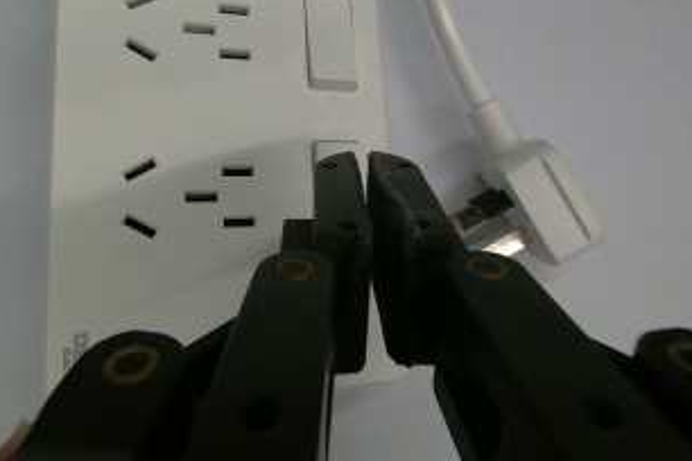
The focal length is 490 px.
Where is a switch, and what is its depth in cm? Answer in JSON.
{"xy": [333, 59], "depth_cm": 13.4}
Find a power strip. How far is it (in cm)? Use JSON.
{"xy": [220, 59], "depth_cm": 12.6}
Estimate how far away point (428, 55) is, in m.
0.174
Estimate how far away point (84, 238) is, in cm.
11.0
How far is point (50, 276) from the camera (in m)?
0.107
